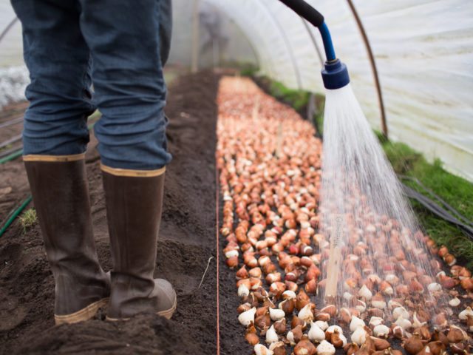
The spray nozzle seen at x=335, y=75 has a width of 6 centimeters.
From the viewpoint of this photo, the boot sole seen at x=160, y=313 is 128 centimeters away.
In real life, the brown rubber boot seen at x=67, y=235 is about 36 centimeters long.
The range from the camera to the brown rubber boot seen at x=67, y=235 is 123 centimeters.
